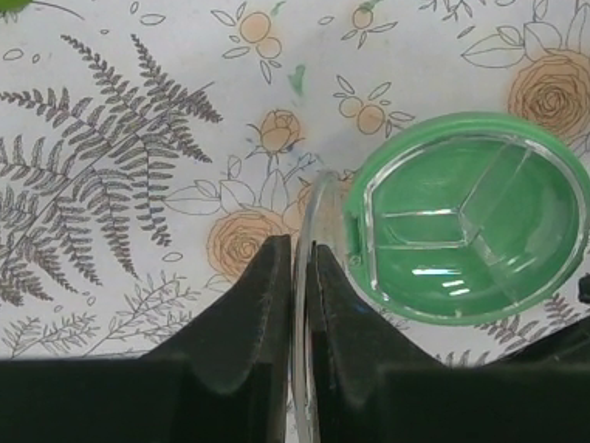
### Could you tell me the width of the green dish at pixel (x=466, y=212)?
70 millimeters

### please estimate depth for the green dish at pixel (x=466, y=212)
190 millimeters

